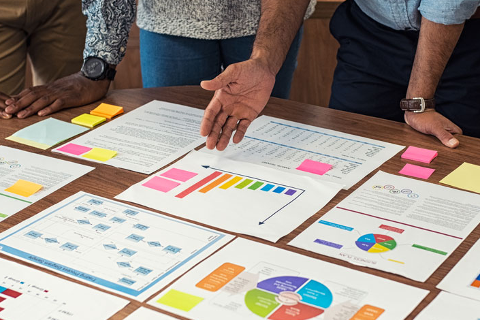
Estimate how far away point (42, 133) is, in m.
1.46
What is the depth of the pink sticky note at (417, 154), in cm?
134.6
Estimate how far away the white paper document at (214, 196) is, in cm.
121.8
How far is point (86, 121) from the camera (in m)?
1.51
